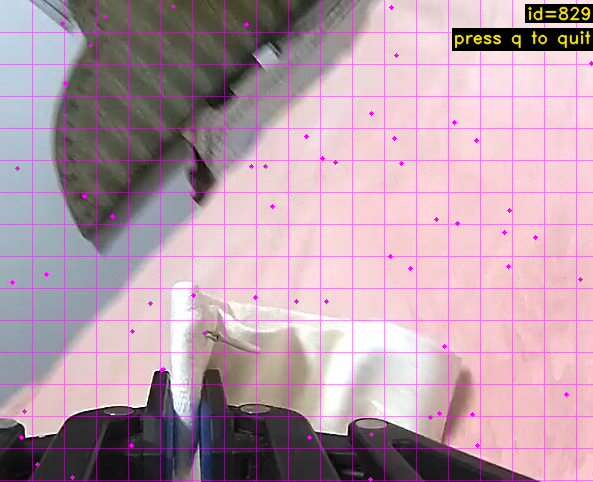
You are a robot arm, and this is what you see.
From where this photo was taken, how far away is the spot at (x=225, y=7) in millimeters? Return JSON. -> {"answer_mm": 1130}
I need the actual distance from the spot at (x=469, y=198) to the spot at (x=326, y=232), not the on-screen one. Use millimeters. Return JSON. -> {"answer_mm": 112}
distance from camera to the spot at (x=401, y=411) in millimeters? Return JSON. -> {"answer_mm": 156}
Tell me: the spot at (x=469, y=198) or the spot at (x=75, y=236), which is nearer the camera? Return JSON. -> {"answer": "spot at (x=469, y=198)"}
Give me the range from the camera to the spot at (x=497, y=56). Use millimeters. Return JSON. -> {"answer_mm": 328}
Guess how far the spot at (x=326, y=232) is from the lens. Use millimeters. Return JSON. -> {"answer_mm": 349}
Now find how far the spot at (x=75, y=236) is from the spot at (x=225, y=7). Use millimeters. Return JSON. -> {"answer_mm": 675}
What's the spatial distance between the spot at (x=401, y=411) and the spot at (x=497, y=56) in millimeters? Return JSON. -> {"answer_mm": 266}
